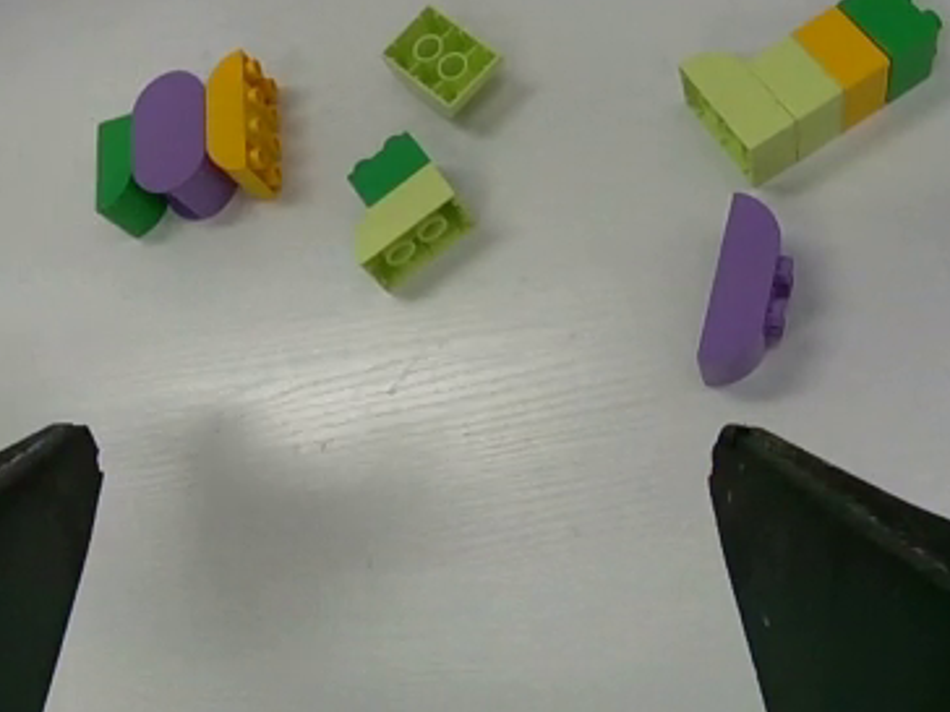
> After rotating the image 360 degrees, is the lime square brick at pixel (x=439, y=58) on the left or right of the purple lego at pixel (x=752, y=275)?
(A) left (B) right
A
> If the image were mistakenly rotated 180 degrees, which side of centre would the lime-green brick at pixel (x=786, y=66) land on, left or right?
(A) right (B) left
B
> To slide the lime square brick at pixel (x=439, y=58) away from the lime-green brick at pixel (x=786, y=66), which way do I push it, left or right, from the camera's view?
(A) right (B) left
B
